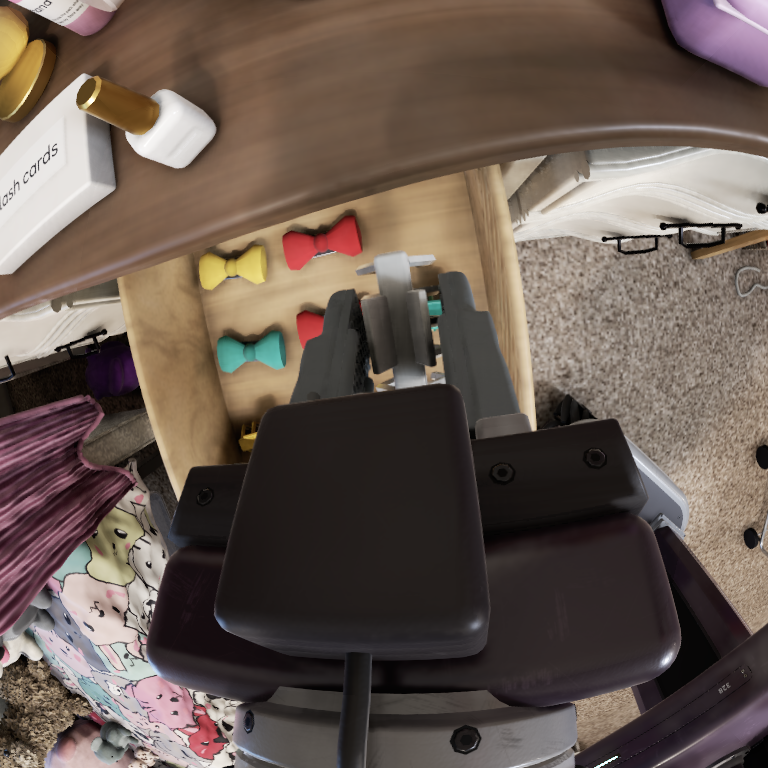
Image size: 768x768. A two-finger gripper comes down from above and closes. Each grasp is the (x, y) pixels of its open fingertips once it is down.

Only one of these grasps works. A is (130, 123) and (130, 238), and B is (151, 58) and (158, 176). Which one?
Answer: B

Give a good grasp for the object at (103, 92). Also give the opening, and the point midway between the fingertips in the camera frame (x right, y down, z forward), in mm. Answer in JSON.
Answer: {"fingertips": [[124, 158], [170, 77]], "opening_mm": 34, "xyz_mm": [-85, -95, 101]}

